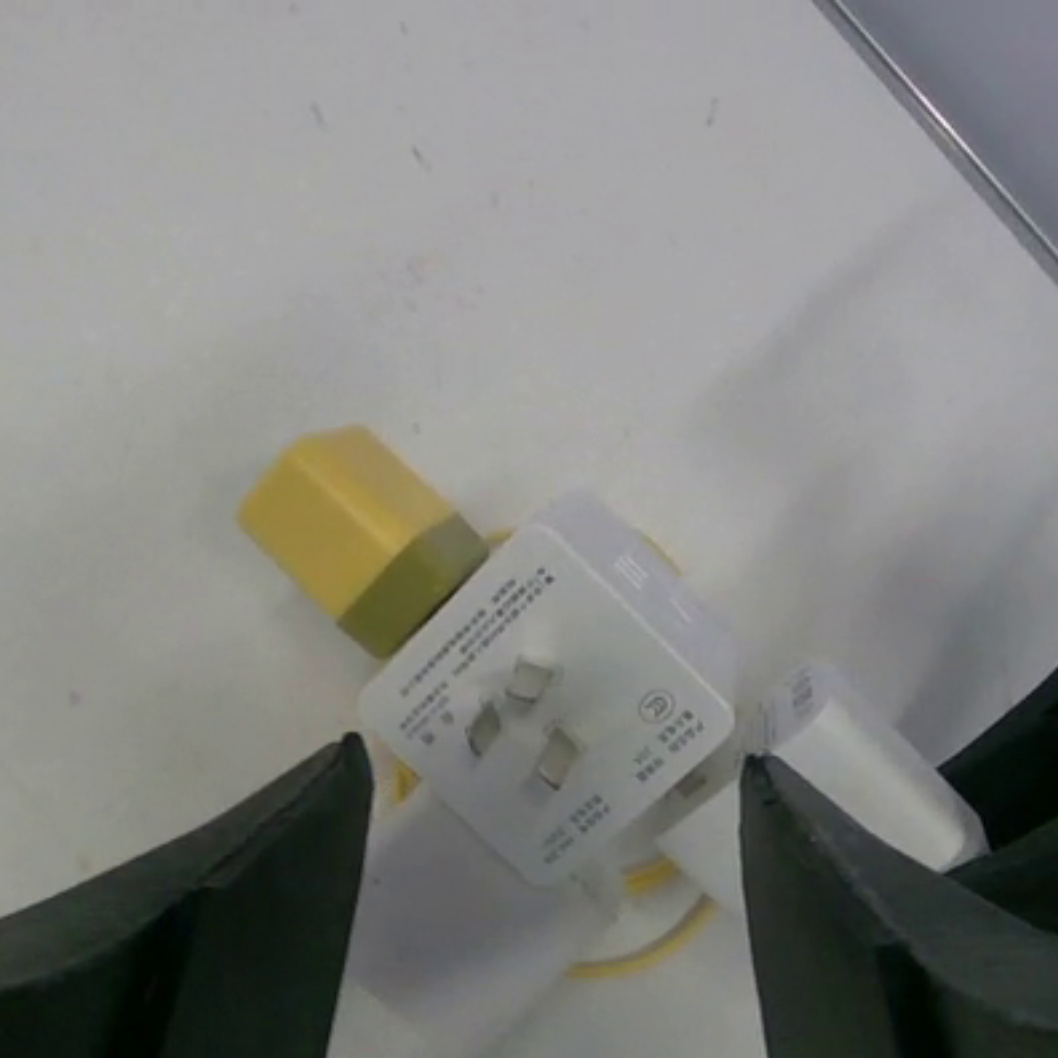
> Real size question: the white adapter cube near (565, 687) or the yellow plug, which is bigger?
The white adapter cube.
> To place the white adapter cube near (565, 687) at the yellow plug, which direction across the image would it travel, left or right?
Left.
